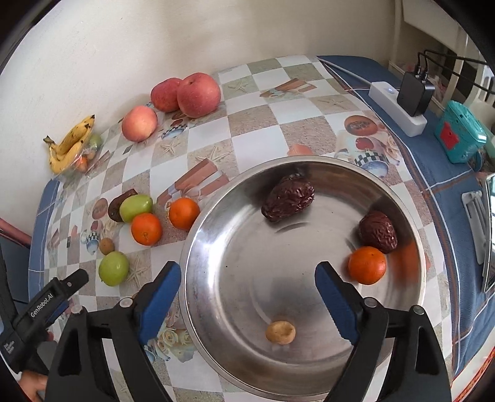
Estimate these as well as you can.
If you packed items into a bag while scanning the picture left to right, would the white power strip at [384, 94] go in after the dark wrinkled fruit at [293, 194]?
Yes

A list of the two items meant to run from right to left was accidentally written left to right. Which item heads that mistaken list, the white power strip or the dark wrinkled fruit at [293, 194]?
The dark wrinkled fruit

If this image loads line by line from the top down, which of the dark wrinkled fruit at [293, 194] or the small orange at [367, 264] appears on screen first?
The dark wrinkled fruit

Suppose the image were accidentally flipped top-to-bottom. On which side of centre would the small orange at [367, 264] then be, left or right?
Right

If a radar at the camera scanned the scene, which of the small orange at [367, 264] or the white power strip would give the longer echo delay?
The white power strip

